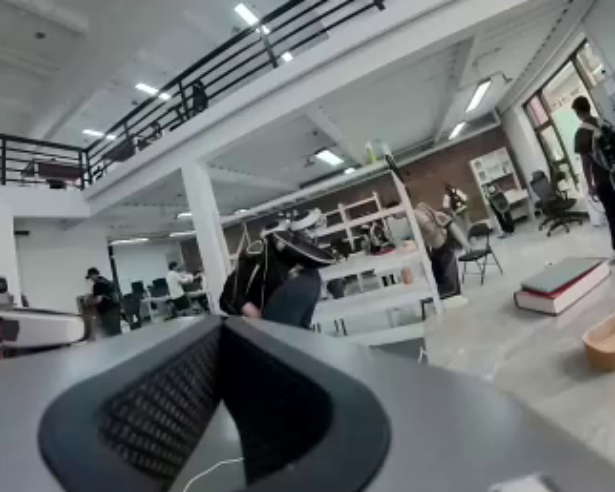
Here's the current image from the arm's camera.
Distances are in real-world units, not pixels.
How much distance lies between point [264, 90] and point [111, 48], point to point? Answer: Approx. 12.4 feet
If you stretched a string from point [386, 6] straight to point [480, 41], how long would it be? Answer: Approx. 3.5 feet
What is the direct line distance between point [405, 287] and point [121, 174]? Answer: Approx. 12.5 feet
